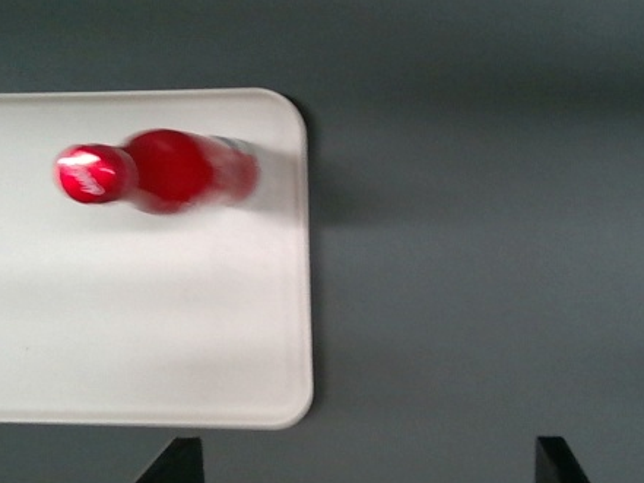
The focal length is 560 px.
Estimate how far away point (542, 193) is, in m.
0.430
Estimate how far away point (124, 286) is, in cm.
45.1
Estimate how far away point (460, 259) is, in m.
0.440
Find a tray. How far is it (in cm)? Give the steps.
Location: (114, 329)
Edge pixels: (119, 92), (119, 425)
Apparent span = 425 - 92 = 333 px
Actual span ≈ 27.1 cm
Depth = focal length × actual span / apparent span = 560 × 27.1 / 333 = 45.6 cm
